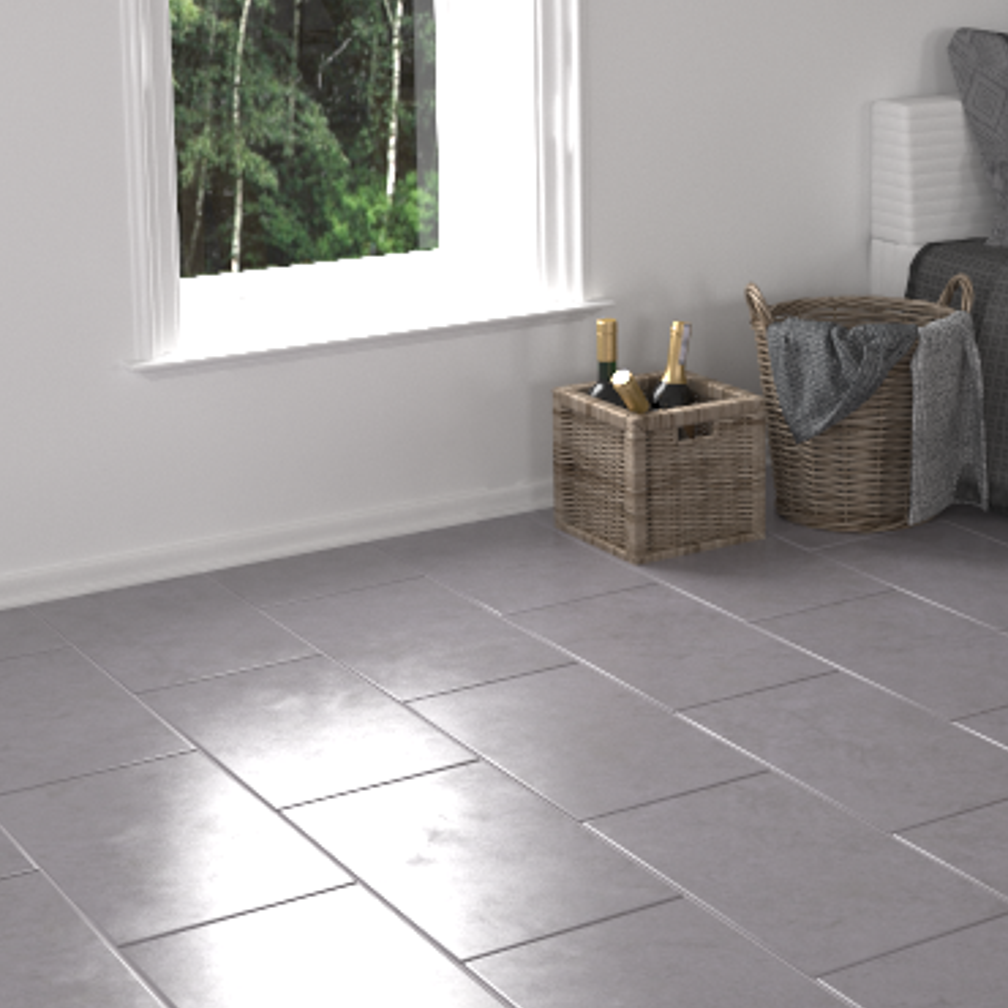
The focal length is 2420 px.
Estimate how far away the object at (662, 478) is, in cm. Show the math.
Endpoints: (634, 376), (661, 545)
True size ≈ 29.9 cm
Size in pixels = √((661 − 634)² + (545 − 376)²) = 171 px
Distance from the camera = focal length × true size ÷ size in pixels = 2420 × 29.9 ÷ 171 = 423.1 cm
